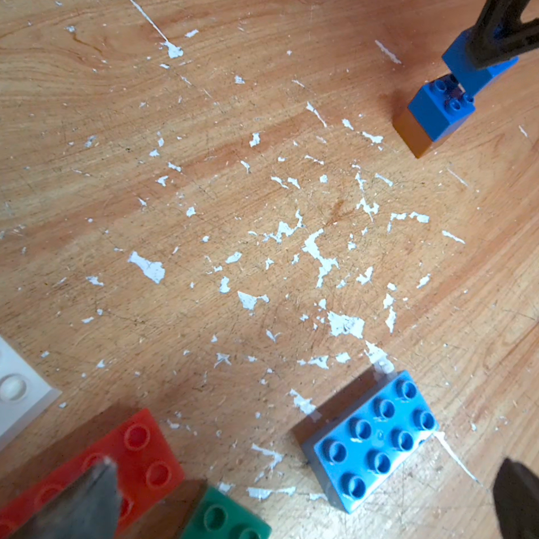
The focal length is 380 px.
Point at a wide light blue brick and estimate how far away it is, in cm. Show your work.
Pixel: (361, 447)
Edges: (321, 483), (422, 397)
Size in the image = √((422 − 321)² + (483 − 397)²) = 133 px
Real size ≈ 6.5 cm
Distance = focal length × real size / size in the image = 380 × 6.5 / 133 = 18.6 cm
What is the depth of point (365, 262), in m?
0.24
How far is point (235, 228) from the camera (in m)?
0.22
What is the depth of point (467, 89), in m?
0.25
